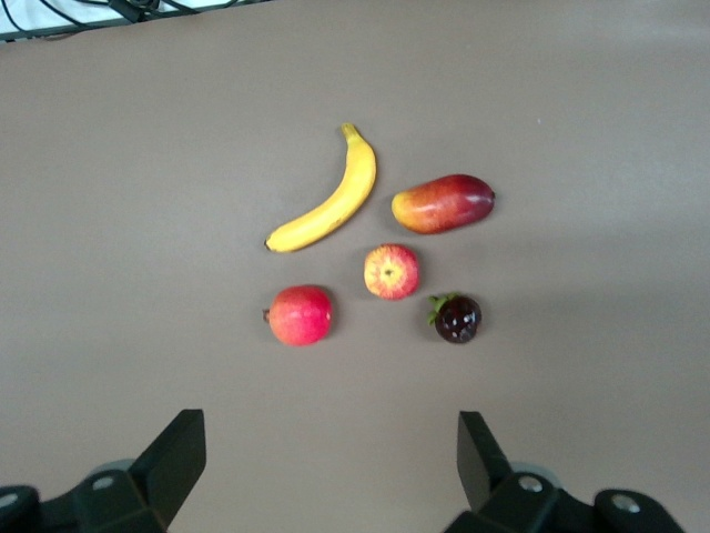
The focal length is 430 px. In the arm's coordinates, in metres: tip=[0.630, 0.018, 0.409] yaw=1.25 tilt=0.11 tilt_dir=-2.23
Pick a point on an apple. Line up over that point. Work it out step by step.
Apple: pixel (391, 263)
Where the gripper would land: (383, 300)
Gap right in the picture ≈ 0.013 m
Gap up in the picture ≈ 0.052 m
Picture right, in the arm's axes = (cos(yaw), sin(yaw)) = (cos(1.25), sin(1.25)) = (0.315, 0.949)
Picture up, in the arm's axes = (-sin(yaw), cos(yaw)) = (-0.949, 0.315)
Move = gap right × picture right + gap up × picture up = 0.013 × (0.315, 0.949) + 0.052 × (-0.949, 0.315) = (-0.045, 0.029) m
New position = tip + move = (0.630, 0.018) + (-0.045, 0.029) = (0.585, 0.047) m
Length of the move = √((-0.045)² + 0.029²) = 0.054 m
Lined up to begin with (within 0.02 m)? 0.054 ≥ 0.02, so no
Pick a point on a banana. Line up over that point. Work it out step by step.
Banana: pixel (322, 221)
Where the gripper would land: (383, 300)
Gap right in the picture ≈ -0.073 m
Gap up in the picture ≈ 0.105 m
Picture right, in the arm's axes = (cos(yaw), sin(yaw)) = (cos(1.25), sin(1.25)) = (0.315, 0.949)
Picture up, in the arm's axes = (-sin(yaw), cos(yaw)) = (-0.949, 0.315)
Move = gap right × picture right + gap up × picture up = -0.073 × (0.315, 0.949) + 0.105 × (-0.949, 0.315) = (-0.123, -0.036) m
New position = tip + move = (0.630, 0.018) + (-0.123, -0.036) = (0.507, -0.018) m
Length of the move = √((-0.123)² + (-0.036)²) = 0.128 m
Lined up to begin with (within 0.02 m)? 0.128 ≥ 0.02, so no
